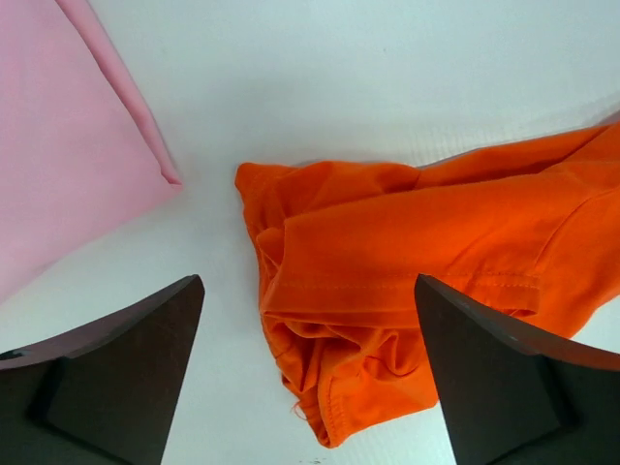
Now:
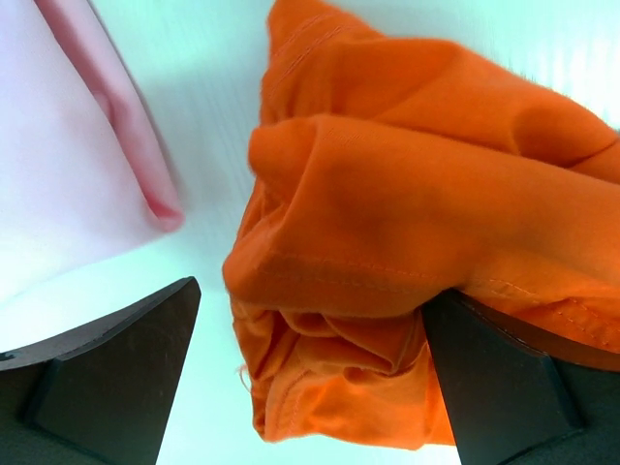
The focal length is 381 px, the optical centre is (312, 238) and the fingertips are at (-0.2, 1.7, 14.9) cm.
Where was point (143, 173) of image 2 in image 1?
[159, 157]
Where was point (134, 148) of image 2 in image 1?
[151, 140]
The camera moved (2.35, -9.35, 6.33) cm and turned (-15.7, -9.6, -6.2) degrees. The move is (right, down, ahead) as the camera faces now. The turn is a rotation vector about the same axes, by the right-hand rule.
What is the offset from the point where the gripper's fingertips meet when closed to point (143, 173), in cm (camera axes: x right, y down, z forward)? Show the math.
Same point in image 1: (159, 157)
Lens distortion: small
With the camera's turn undone = (159, 157) rotated by (15.7, 9.6, 6.2) degrees = (233, 31)
Parallax in y = 31 − 173 = -142 px
Pixels from centre = 31 − 238 = -207 px
Depth = (focal length × move down − pixels from centre × move ahead) ÷ parallax = (381 × (-9.35) − (-207) × 6.33) ÷ (-142) = (-3562.35 − (-1310.31)) ÷ (-142) = -2252.04 ÷ (-142) = 15.9 cm
Right of the camera = (x − centre x) × depth ÷ focal length = (143 − 312) × 15.9 ÷ 381 = -7.1 cm
Down from the camera = (y − centre y) × depth ÷ focal length = (173 − 238) × 15.9 ÷ 381 = -2.7 cm
Offset = (right, down, depth) − fingertips = (-7.1, -2.7, 15.9) − (-0.2, 1.7, 14.9) = (-6.9, -4.4, 1.0) cm
Is that point where the fingertips would close? no
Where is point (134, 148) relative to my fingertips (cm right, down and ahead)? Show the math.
Same point in image 1: (151, 140)
Lens distortion: small
With the camera's turn undone = (151, 140) rotated by (15.7, 9.6, 6.2) degrees = (225, 11)
Parallax in y = 11 − 148 = -137 px
Pixels from centre = 11 − 238 = -227 px
Depth = (focal length × move down − pixels from centre × move ahead) ÷ parallax = (381 × (-9.35) − (-227) × 6.33) ÷ (-137) = (-3562.35 − (-1436.91)) ÷ (-137) = -2125.44 ÷ (-137) = 15.5 cm
Right of the camera = (x − centre x) × depth ÷ focal length = (134 − 312) × 15.5 ÷ 381 = -7.2 cm
Down from the camera = (y − centre y) × depth ÷ focal length = (148 − 238) × 15.5 ÷ 381 = -3.7 cm
Offset = (right, down, depth) − fingertips = (-7.2, -3.7, 15.5) − (-0.2, 1.7, 14.9) = (-7.0, -5.4, 0.6) cm
Is that point where the fingertips would close? no
